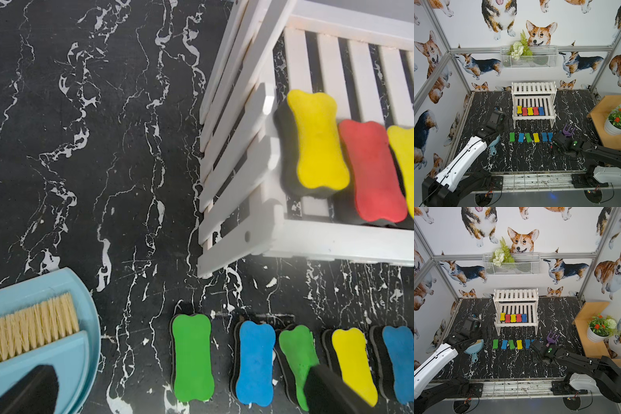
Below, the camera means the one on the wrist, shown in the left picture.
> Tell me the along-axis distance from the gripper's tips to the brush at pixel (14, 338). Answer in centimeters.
~11.1 cm
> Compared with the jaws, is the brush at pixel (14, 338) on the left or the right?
left
